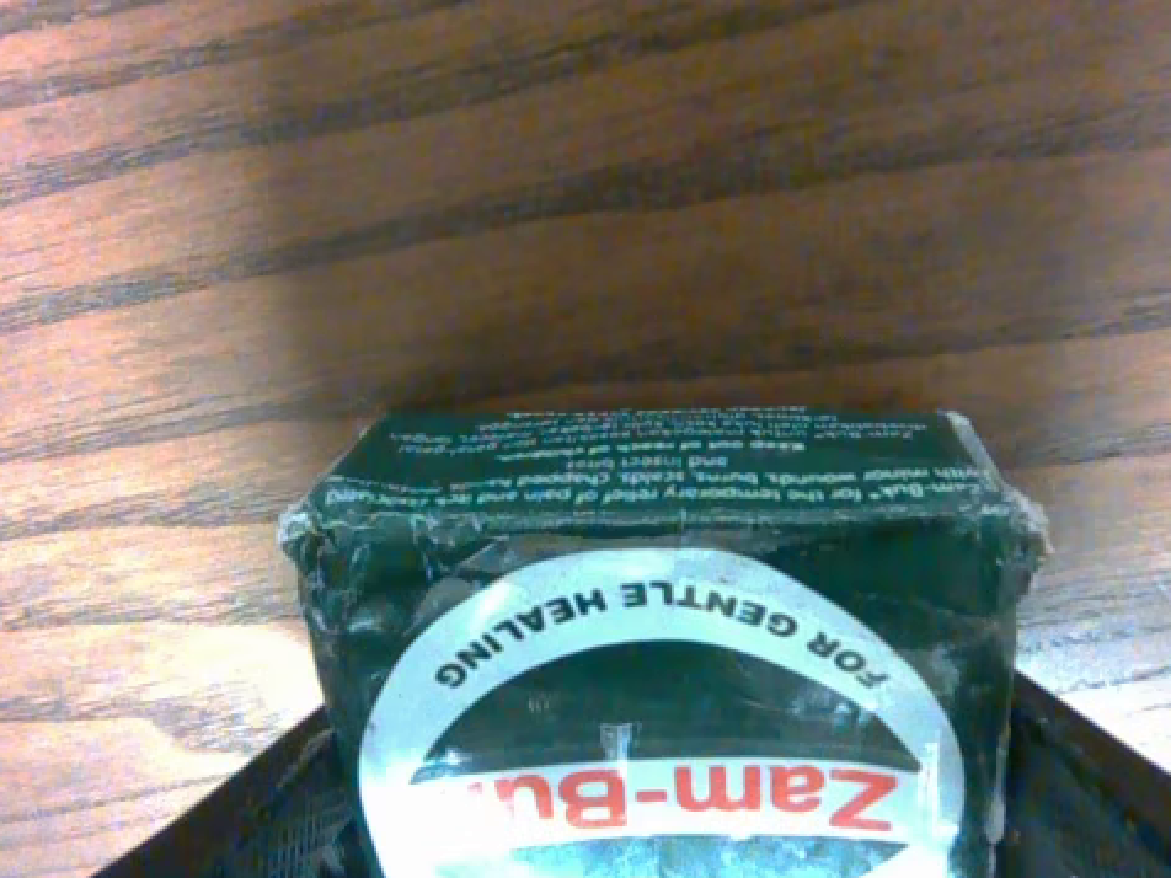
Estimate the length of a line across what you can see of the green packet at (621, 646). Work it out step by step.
Real size ~ 6.0 cm
Edge pixels: (313, 646), (1014, 646)
Apparent size = 1014 - 313 = 701 px
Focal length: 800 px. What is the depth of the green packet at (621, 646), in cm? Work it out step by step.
Distance = focal length * real size / apparent size = 800 * 6.0 / 701 = 6.8 cm
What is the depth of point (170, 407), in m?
0.089
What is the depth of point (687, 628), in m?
0.065
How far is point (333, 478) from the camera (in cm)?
7.2
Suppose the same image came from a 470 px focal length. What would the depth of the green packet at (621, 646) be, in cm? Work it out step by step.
Distance = focal length * real size / apparent size = 470 * 6.0 / 701 = 4.0 cm
